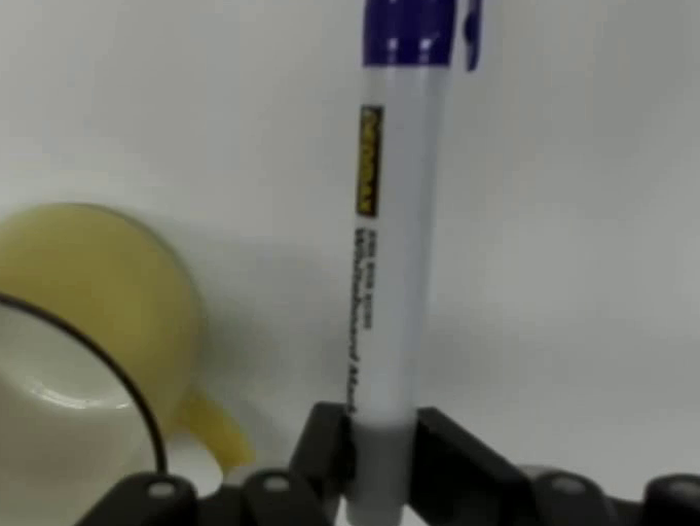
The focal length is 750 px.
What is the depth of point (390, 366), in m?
0.150
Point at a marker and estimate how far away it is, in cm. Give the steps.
Position in the image: (399, 246)
Endpoints: (353, 254), (428, 261)
Apparent span = √((428 − 353)² + (261 − 254)²) = 75 px
Physical span ≈ 1.4 cm
Distance from the camera = focal length × physical span ÷ apparent span = 750 × 1.4 ÷ 75 = 14.0 cm
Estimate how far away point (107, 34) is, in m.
0.223
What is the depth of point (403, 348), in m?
0.148
